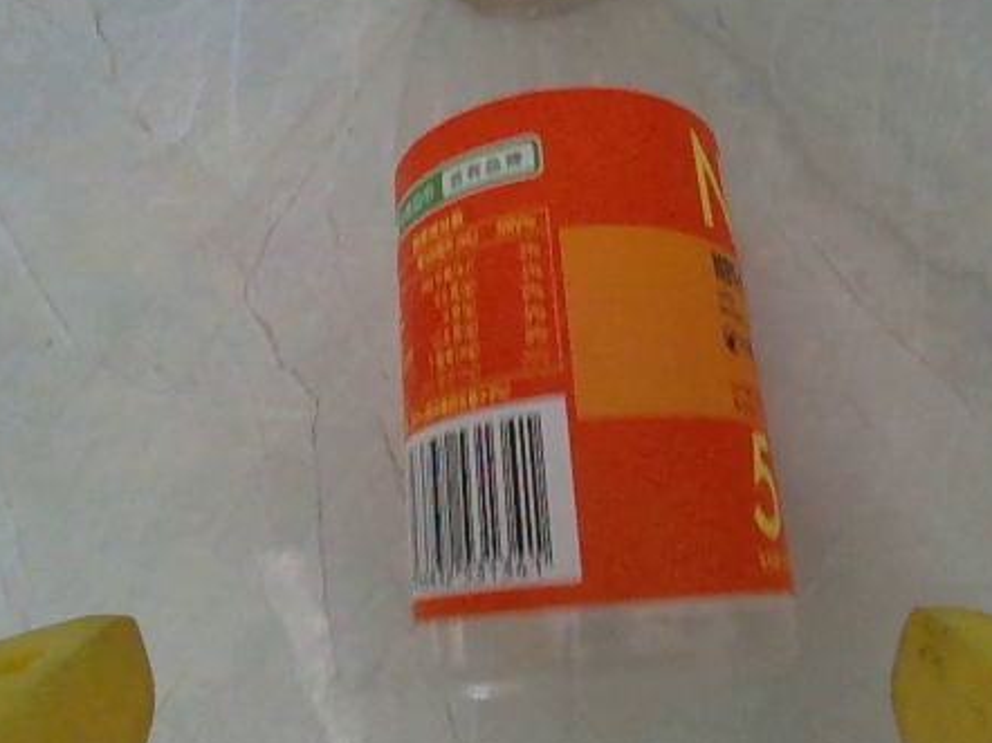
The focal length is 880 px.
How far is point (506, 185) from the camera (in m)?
0.13
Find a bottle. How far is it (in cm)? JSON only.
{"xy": [593, 499], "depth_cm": 11.3}
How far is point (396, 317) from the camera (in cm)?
19.8
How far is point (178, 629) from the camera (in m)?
0.20
